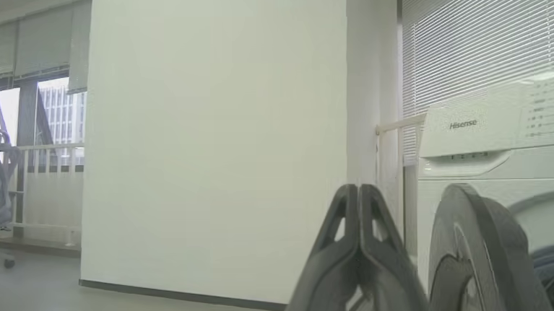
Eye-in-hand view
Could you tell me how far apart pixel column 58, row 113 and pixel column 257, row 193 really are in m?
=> 2.52
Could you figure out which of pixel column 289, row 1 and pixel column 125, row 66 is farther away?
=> pixel column 125, row 66
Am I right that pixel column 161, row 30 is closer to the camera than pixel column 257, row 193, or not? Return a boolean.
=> False
